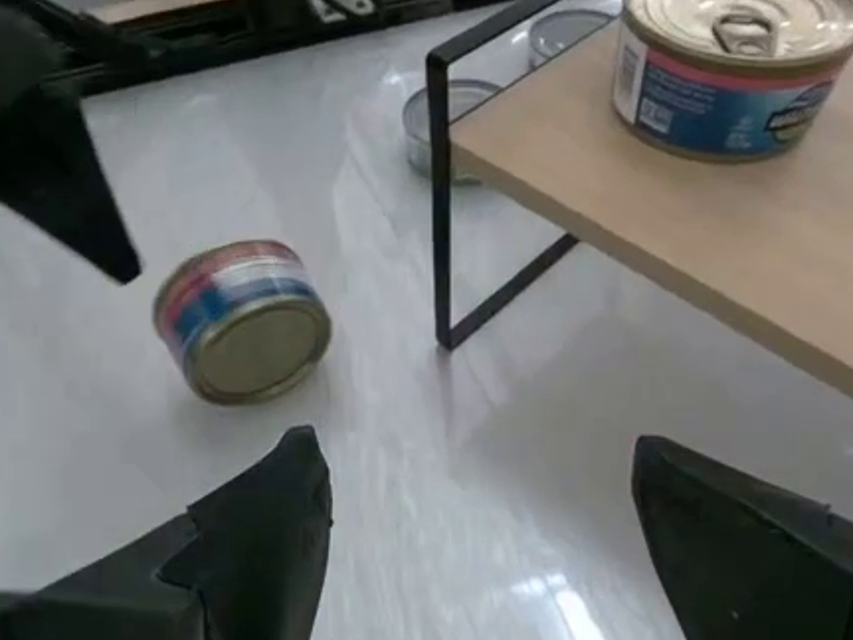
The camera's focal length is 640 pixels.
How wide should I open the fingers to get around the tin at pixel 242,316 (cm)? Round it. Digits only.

7

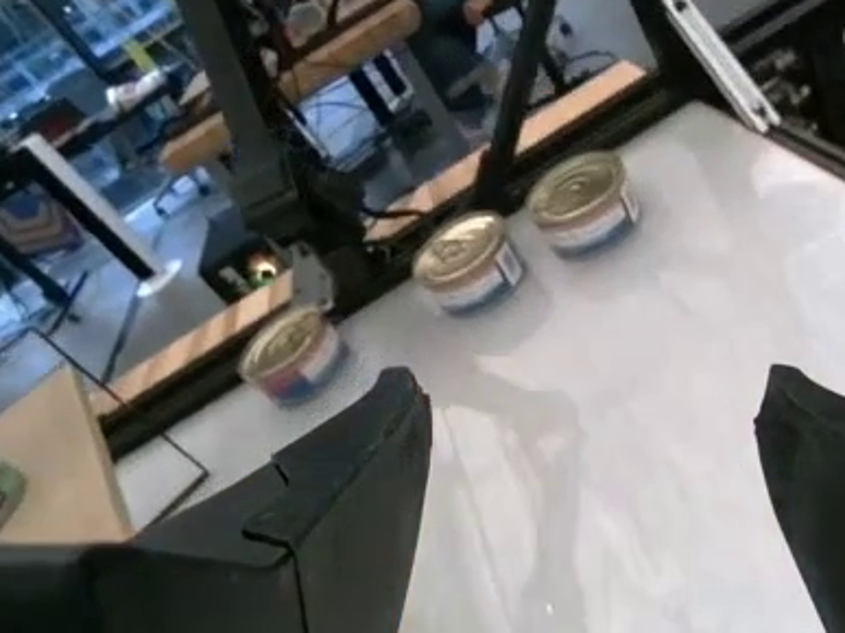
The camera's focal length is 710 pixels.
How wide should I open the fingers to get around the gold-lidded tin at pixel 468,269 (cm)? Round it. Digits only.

7

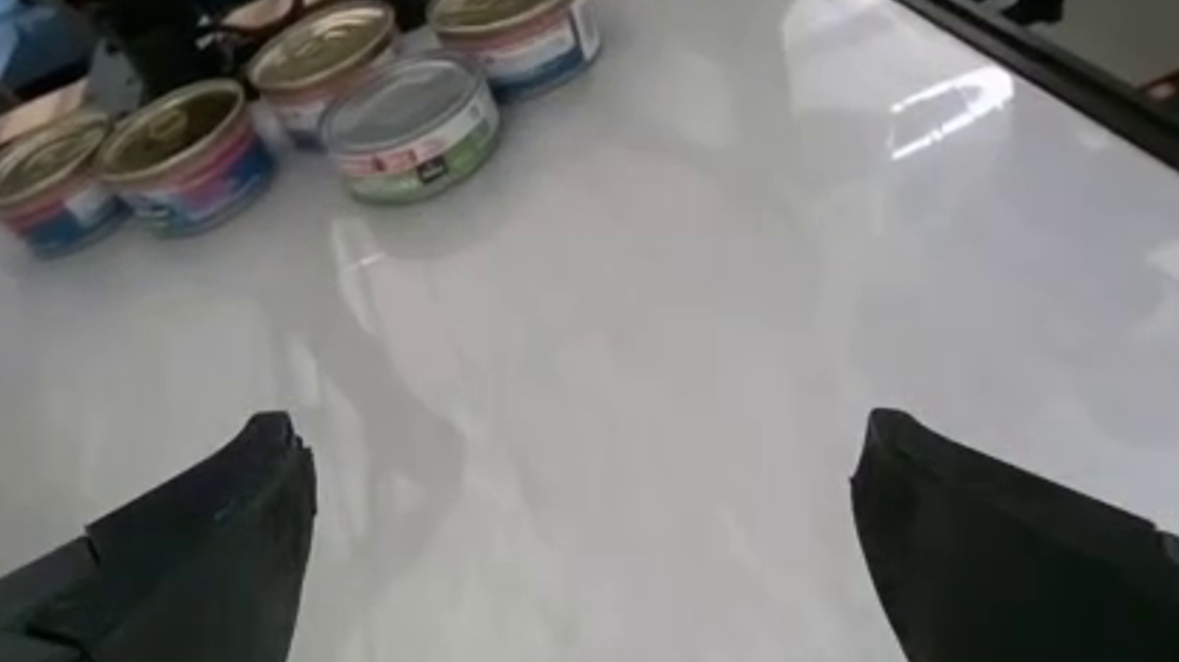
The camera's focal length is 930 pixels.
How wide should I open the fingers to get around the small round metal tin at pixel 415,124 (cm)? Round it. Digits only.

8

